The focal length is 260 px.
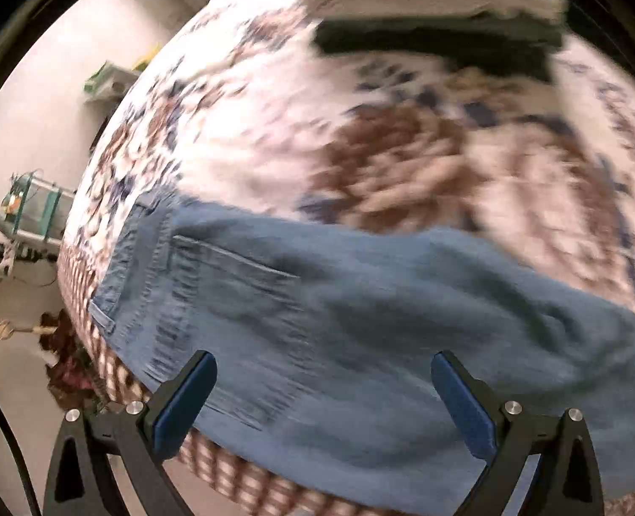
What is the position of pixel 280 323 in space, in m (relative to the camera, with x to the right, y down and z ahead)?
(-0.024, 0.042, 0.161)

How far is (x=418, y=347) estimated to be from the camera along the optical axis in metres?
0.134

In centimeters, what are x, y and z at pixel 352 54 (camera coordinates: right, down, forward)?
(3.7, -22.4, 21.8)

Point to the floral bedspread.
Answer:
(279, 115)

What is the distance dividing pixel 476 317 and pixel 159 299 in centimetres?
23.9

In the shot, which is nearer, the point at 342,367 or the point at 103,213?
the point at 342,367

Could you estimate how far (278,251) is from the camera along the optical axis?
0.163 meters

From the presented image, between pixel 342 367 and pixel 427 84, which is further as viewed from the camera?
pixel 427 84

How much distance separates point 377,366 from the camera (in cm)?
14.0

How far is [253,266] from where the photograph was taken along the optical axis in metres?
0.169

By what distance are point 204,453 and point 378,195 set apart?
0.279 metres

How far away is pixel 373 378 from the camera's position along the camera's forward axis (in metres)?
0.139

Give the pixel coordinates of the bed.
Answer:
(254, 491)

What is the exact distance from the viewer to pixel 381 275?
14.2 cm

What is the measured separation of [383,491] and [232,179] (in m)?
0.281

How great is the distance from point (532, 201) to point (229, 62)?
1.322ft

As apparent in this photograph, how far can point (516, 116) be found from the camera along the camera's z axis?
15.9cm

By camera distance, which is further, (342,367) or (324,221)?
(324,221)

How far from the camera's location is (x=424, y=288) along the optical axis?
0.134 m

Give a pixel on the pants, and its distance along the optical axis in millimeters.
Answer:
[342, 326], 147 millimeters
